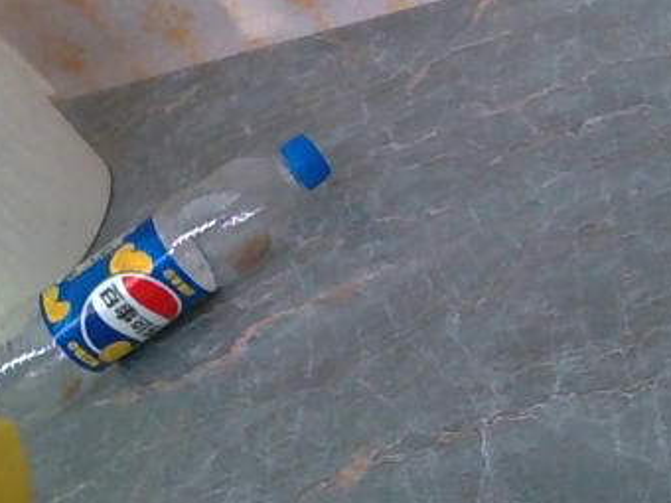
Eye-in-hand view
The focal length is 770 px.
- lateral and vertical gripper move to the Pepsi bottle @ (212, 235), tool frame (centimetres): left: 11 and down: 14
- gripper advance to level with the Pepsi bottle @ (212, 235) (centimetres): 29
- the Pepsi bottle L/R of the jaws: left
